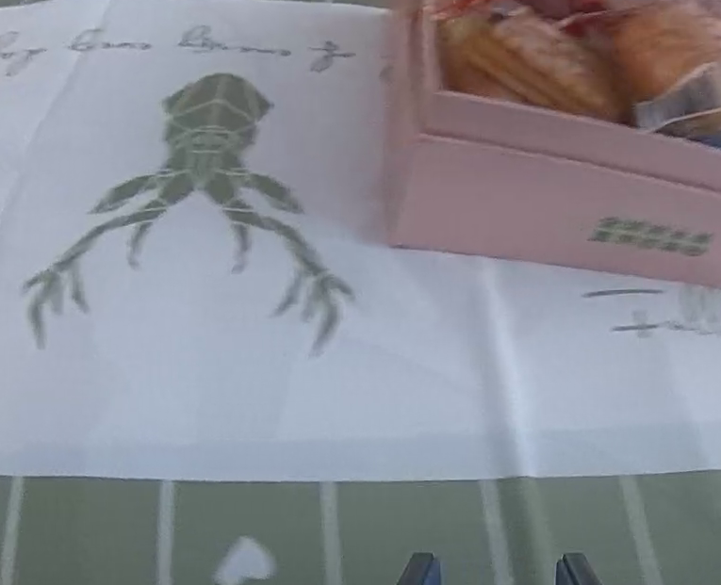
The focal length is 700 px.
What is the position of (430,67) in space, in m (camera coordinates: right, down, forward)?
(0.021, -0.076, 0.227)

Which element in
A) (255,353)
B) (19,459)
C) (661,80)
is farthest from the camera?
(661,80)

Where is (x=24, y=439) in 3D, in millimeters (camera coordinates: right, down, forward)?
(-104, 40, 195)

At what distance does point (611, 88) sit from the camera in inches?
10.72

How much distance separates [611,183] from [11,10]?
1.170 ft

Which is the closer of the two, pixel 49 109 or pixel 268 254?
pixel 268 254

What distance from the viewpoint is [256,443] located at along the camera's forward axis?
205mm

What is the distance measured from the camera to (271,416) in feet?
0.692

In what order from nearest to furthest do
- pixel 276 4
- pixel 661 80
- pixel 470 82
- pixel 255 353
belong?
pixel 255 353
pixel 661 80
pixel 470 82
pixel 276 4

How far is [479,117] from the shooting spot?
0.220m

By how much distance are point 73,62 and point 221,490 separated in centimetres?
24.7

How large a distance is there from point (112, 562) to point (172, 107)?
20.4 centimetres

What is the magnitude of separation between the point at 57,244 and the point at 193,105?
0.097 metres

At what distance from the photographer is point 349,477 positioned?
20.1cm

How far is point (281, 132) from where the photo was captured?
0.302 m

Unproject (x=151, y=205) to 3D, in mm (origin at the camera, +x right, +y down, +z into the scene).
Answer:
(-82, -35, 264)

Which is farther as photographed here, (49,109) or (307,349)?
(49,109)

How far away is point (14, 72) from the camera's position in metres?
0.321

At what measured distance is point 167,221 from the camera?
0.260m

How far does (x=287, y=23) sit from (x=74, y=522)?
0.946 ft

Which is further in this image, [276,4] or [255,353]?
[276,4]

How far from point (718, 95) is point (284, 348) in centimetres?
18.6

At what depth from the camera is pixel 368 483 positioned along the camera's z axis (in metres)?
0.200
